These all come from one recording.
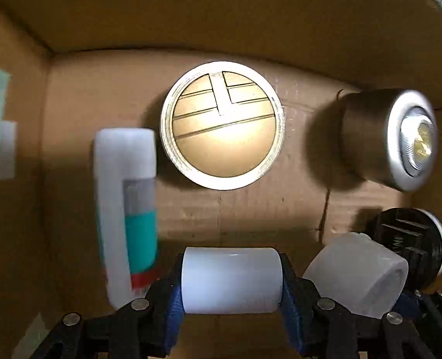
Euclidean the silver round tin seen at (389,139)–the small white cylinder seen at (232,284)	109 mm
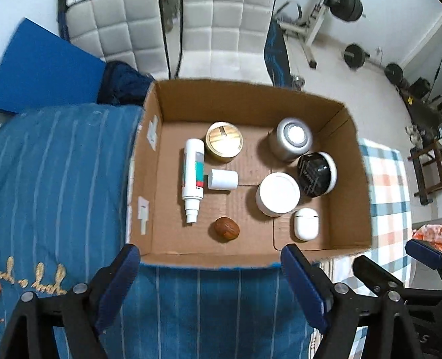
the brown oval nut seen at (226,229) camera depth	290 mm
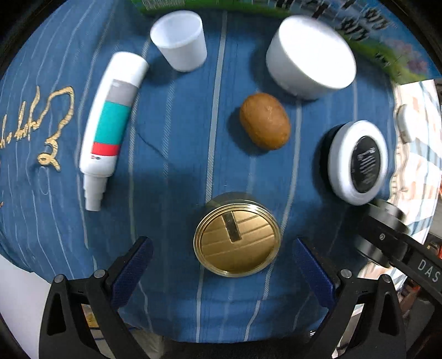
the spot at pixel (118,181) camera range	162 mm
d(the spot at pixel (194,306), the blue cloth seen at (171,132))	235 mm
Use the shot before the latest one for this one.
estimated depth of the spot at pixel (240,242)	315 mm
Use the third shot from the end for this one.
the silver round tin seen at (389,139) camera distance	104 mm
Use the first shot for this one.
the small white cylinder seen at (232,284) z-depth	90 mm
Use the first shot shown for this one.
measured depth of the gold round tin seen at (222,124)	108 mm
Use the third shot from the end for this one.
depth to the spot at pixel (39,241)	112 mm
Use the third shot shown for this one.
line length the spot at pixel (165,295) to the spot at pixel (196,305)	48 mm
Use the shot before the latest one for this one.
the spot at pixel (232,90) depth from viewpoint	292 mm
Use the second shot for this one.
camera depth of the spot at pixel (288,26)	1440 mm
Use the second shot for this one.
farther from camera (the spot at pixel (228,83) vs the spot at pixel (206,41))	the spot at pixel (206,41)
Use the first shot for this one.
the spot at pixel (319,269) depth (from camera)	103 mm
